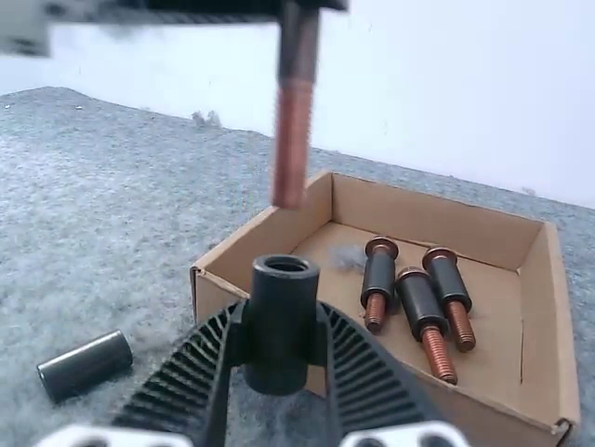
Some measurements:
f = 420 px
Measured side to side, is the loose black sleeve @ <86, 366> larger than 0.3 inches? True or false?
true
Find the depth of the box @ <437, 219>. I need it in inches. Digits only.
11.2
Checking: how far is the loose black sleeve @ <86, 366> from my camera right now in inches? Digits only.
7.3
